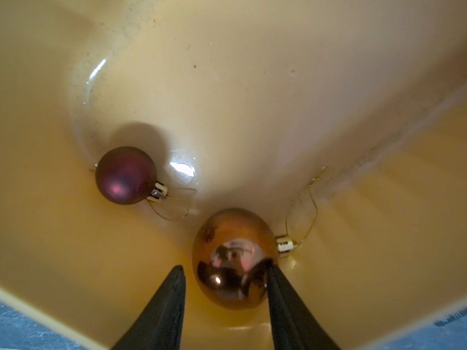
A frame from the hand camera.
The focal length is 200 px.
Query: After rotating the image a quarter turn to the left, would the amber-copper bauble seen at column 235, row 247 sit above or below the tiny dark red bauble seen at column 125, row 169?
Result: above
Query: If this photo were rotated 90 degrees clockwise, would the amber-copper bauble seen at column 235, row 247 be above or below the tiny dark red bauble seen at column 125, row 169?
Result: below
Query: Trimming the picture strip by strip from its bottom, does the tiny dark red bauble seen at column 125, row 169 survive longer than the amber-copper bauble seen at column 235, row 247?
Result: yes
